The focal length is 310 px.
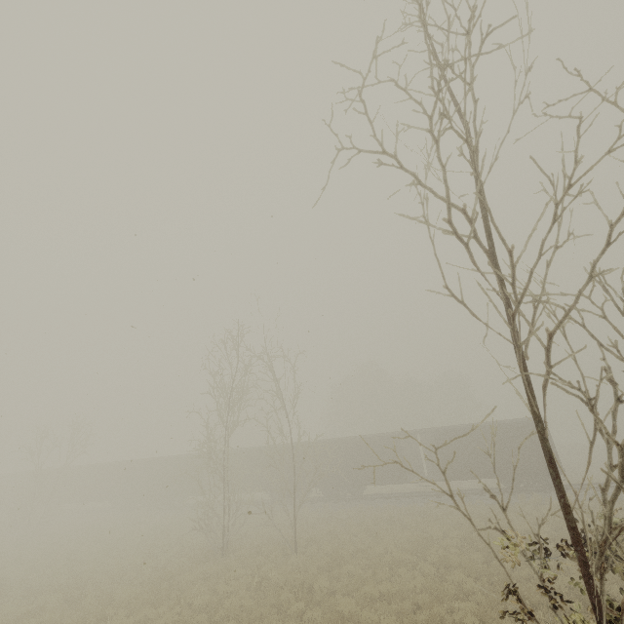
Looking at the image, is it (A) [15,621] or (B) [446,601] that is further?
(A) [15,621]

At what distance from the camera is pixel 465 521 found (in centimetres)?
1842

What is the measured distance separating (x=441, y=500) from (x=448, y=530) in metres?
8.57

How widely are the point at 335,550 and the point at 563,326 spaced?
15665 mm

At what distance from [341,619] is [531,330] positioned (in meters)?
10.8

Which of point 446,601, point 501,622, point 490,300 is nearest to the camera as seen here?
point 490,300

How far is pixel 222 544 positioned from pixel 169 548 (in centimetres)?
424

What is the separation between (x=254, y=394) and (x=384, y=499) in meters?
33.9

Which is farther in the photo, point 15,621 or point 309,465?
point 309,465

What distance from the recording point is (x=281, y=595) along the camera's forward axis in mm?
10703

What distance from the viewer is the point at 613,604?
445 cm

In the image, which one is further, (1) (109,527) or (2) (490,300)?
(1) (109,527)

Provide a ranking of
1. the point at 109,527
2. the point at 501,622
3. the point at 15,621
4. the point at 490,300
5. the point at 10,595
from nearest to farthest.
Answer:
the point at 490,300 → the point at 501,622 → the point at 15,621 → the point at 10,595 → the point at 109,527

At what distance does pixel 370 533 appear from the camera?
57.9 feet

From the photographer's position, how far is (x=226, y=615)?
1016 cm

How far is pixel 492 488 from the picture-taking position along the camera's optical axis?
2458 cm

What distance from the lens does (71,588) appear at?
13570 mm

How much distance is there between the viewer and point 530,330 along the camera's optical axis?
3.20 m

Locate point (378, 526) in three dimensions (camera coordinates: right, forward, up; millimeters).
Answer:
(4104, 19172, -13151)
